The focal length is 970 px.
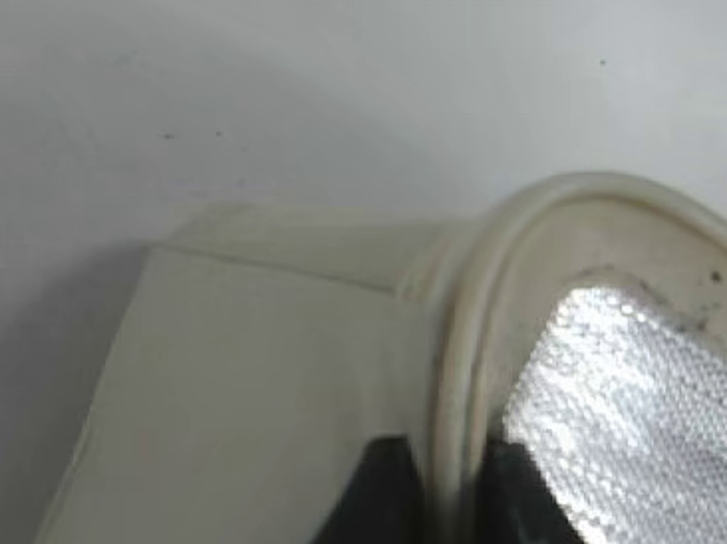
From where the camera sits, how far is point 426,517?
10.5cm

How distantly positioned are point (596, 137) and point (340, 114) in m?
0.090

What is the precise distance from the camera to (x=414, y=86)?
0.974 ft

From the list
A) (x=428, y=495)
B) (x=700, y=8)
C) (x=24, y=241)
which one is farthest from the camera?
(x=700, y=8)

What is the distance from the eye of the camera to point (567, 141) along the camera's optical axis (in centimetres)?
31.5

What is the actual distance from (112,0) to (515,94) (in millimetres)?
124

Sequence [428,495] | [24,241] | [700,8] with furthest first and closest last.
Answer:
[700,8]
[24,241]
[428,495]

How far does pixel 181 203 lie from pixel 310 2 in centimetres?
7.0

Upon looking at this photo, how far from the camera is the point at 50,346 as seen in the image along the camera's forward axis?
0.265 m

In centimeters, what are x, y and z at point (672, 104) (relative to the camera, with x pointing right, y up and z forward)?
(10.6, 5.8, 32.9)

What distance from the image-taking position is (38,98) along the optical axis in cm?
26.2

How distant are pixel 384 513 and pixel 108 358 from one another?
0.187 metres

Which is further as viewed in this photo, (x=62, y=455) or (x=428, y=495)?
(x=62, y=455)

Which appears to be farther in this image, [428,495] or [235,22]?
[235,22]

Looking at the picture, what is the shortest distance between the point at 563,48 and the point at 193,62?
0.394 feet

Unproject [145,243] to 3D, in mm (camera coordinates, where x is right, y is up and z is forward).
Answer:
(-59, 8, 272)

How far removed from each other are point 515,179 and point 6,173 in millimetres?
148

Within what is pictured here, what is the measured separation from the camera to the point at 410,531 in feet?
0.314

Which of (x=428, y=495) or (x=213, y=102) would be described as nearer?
(x=428, y=495)

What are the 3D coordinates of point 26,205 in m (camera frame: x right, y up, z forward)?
(-0.087, 0.018, 0.262)

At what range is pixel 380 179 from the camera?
0.294 m

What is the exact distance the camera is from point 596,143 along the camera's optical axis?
1.047 ft

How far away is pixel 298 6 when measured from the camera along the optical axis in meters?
0.283
